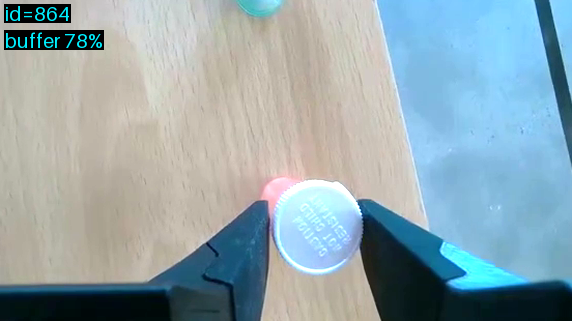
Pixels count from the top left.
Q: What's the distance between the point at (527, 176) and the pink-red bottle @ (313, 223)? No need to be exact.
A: I get 163 cm.
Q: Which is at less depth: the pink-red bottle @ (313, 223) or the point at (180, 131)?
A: The pink-red bottle @ (313, 223) is closest.
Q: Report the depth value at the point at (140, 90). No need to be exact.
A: It's about 15 cm away.
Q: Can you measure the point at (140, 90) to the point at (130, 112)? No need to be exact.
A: approx 1 cm
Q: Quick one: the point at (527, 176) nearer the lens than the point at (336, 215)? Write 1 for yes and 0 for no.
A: 0
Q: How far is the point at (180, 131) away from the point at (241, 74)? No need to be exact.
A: ~4 cm
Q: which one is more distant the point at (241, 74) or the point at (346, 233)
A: My answer is the point at (241, 74).
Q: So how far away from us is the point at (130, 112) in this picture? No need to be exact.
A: Somewhere near 15 cm.
